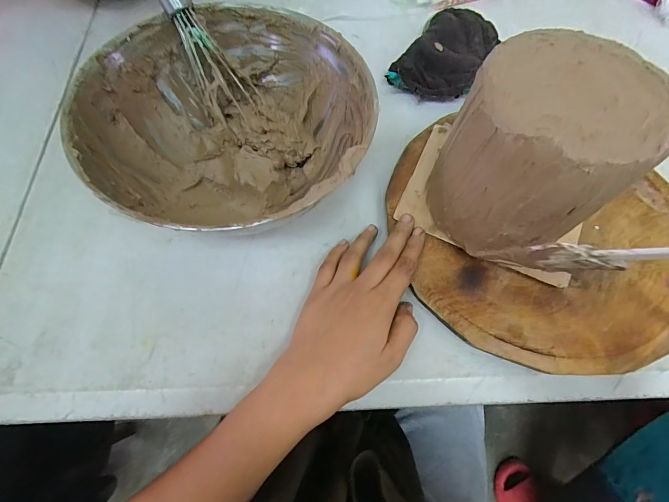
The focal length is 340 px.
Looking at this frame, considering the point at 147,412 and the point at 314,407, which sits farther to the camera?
the point at 147,412

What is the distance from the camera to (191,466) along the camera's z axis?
24.4 cm

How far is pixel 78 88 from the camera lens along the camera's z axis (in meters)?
0.270

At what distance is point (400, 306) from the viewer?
11.30 inches

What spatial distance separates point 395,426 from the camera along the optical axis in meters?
0.475

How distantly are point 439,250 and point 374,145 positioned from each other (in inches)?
5.88

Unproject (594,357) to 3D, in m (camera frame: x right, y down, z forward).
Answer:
(0.208, 0.085, 0.270)

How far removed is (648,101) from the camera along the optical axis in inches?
7.92

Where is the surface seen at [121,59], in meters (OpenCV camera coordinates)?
(-0.189, -0.170, 0.298)

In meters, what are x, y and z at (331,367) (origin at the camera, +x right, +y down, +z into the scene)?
(-0.002, 0.083, 0.241)

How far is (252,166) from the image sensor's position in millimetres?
323

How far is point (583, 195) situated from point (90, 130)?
359 millimetres

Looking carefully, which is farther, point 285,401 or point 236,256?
point 236,256

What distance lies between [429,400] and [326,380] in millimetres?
101

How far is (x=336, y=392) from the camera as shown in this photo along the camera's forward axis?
0.239 meters

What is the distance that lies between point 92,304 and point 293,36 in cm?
31.4

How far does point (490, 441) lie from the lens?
0.917 m

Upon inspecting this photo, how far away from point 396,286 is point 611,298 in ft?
0.625

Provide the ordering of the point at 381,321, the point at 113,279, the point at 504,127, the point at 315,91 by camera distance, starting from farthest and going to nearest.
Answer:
the point at 315,91
the point at 113,279
the point at 381,321
the point at 504,127

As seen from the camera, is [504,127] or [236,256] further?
[236,256]

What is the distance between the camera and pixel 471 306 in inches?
11.41

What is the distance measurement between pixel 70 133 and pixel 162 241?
4.26 inches

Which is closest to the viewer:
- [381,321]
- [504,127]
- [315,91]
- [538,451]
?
[504,127]
